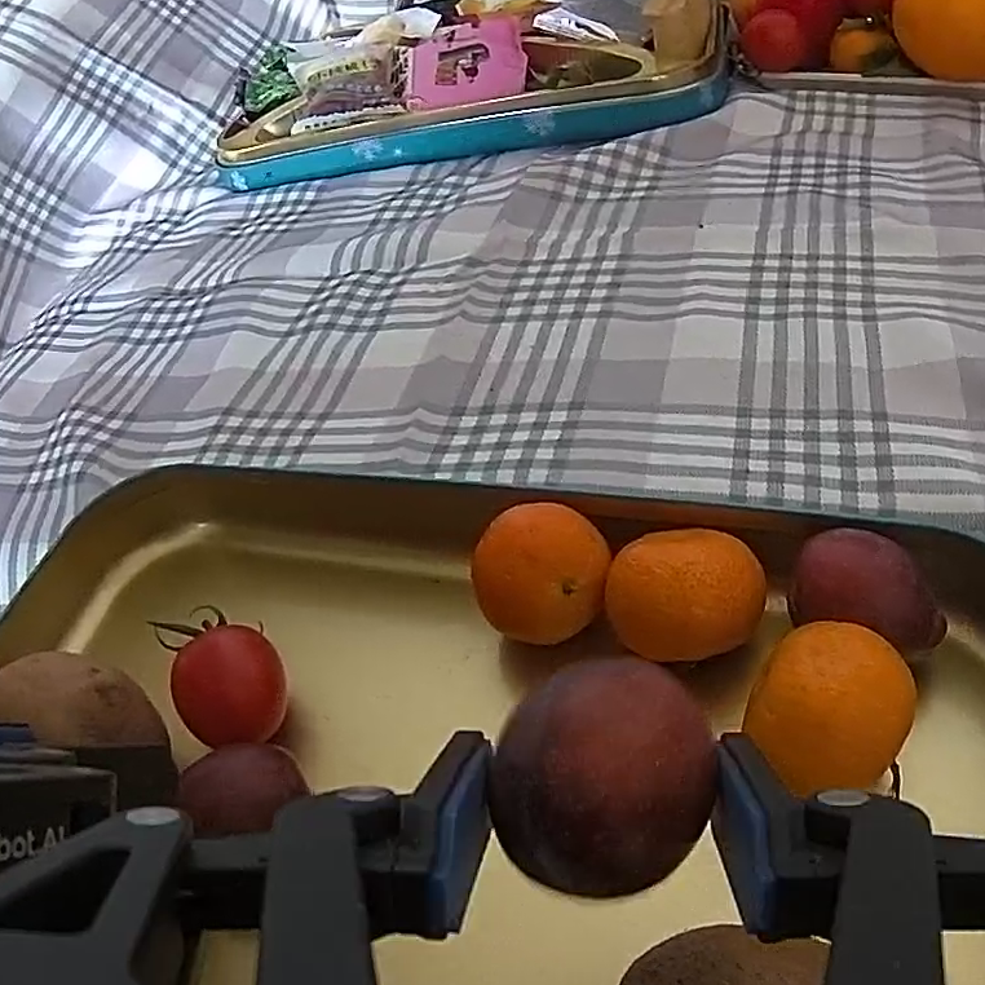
Of the plum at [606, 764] and the orange at [836, 699], how many sit further right in the photo than the orange at [836, 699]: none or one?
(A) one
(B) none
B
Scanning the image left to right, which of the orange at [836, 699] or the plum would the arm reach last?
(A) the plum
(B) the orange
B
Advising a photographer using on-camera flash on two matching objects: which risks being underexposed, the orange at [836, 699] or the plum?
(A) the orange
(B) the plum
A
Would the orange at [836, 699] need a longer hook than the plum to pull it in to the camera?
(A) yes
(B) no
A
